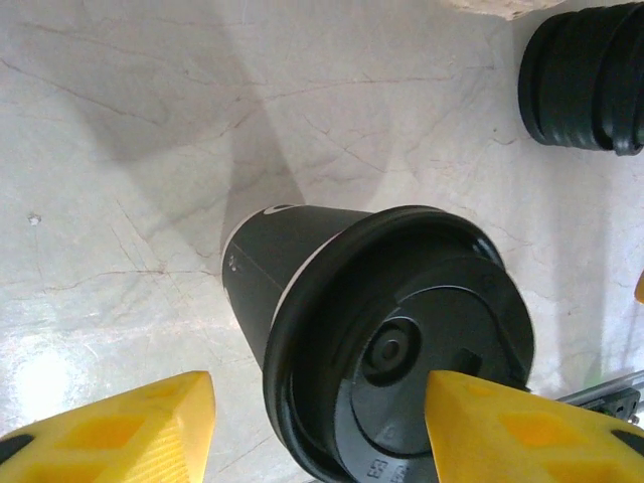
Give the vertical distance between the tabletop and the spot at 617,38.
Approximately 52 mm
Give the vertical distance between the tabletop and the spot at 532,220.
Approximately 0 mm
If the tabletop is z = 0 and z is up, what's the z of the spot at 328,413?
Approximately 121 mm
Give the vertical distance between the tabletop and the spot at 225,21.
Approximately 0 mm
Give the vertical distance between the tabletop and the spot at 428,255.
Approximately 117 mm
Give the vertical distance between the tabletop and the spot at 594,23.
Approximately 36 mm
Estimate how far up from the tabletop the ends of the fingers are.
Approximately 119 mm
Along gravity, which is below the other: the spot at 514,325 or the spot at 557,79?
The spot at 557,79
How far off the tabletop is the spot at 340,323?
Approximately 117 mm
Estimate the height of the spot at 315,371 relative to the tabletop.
Approximately 116 mm
